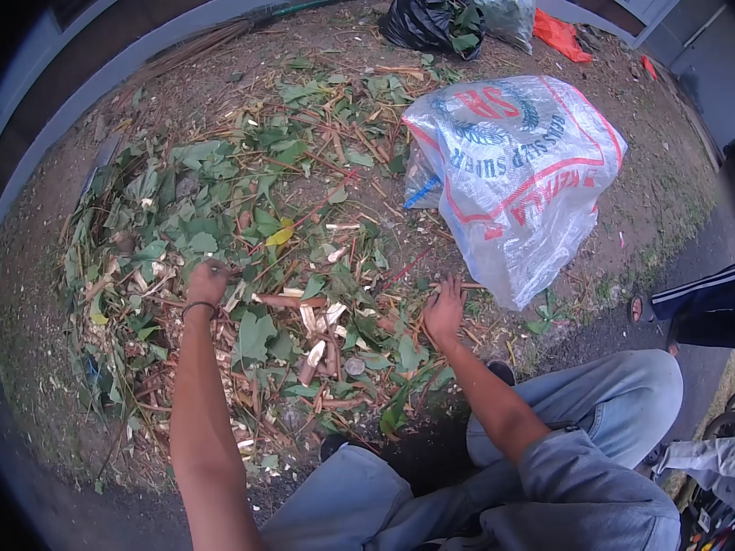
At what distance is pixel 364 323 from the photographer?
566mm

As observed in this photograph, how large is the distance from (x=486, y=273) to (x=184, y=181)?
764 mm

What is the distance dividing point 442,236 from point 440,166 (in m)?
0.240

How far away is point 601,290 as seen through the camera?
69.7 cm

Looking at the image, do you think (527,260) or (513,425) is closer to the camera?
(513,425)

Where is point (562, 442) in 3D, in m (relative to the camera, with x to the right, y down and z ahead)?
(0.214, 0.188, 0.218)

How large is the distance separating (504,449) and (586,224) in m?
0.510

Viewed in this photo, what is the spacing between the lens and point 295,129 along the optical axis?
695 mm

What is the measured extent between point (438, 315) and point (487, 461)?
0.333 m

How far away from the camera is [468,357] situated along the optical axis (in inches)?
18.35

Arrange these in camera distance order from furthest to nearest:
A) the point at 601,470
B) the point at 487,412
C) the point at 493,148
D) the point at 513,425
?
the point at 493,148
the point at 487,412
the point at 513,425
the point at 601,470

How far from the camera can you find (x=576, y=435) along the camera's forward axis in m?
0.217

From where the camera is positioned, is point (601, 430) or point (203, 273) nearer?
point (601, 430)

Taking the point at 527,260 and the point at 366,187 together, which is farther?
the point at 366,187

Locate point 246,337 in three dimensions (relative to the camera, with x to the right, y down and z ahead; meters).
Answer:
(-0.249, 0.125, 0.531)

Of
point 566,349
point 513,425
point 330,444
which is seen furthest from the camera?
point 566,349

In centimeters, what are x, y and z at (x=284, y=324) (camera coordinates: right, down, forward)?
(-17.7, 10.4, 58.1)

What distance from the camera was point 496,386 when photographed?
0.380 meters

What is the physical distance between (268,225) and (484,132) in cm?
48.2

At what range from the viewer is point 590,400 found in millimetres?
241

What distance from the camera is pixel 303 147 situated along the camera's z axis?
0.674 meters

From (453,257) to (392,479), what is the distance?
528 millimetres

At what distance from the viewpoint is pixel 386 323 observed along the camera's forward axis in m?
0.595
